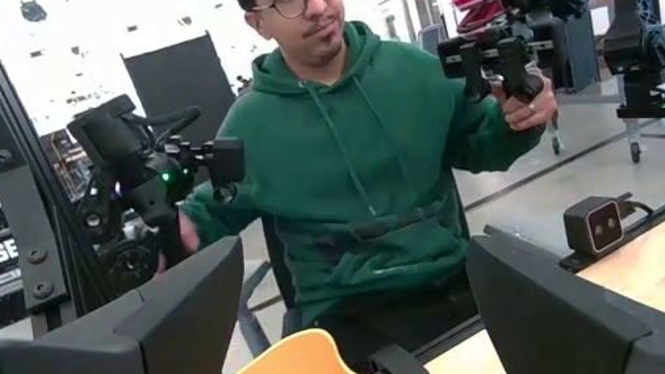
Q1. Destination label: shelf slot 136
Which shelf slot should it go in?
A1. It should go in shelf slot 136.

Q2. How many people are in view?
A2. One person

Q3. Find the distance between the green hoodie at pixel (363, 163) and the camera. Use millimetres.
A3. Approx. 616 mm

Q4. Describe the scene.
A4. A person in a green hoodie and glasses sits in a workshop-like room, with a black handheld device at each hand. Two dark gripper jaws are in the foreground, with a rounded orange object between them at the bottom edge. A small black camera-like device sits by a light wooden surface on the right.

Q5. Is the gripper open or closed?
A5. It's open

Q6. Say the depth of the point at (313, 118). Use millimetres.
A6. Approx. 610 mm

